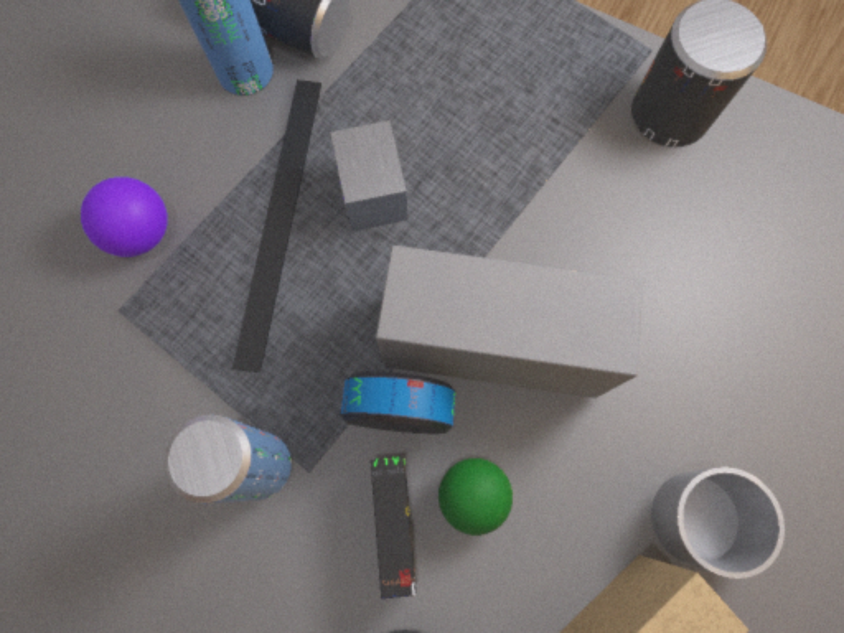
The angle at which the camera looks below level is 75 deg.
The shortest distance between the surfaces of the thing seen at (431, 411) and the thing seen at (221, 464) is 5.2 centimeters.
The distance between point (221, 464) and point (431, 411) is 14.5 centimeters.
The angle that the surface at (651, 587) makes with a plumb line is 0 deg.
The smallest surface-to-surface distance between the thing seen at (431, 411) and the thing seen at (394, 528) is 2.1 centimeters.
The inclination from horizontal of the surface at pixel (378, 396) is 18 deg.
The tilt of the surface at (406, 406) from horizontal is 11 deg.
